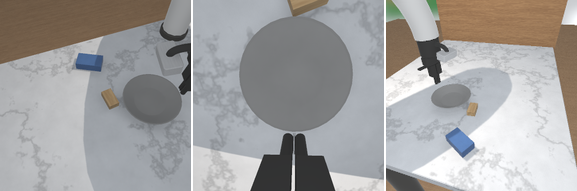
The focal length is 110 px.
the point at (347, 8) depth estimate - 14.9 cm
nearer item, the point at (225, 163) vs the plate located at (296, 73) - the plate located at (296, 73)
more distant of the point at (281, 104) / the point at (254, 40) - the point at (281, 104)
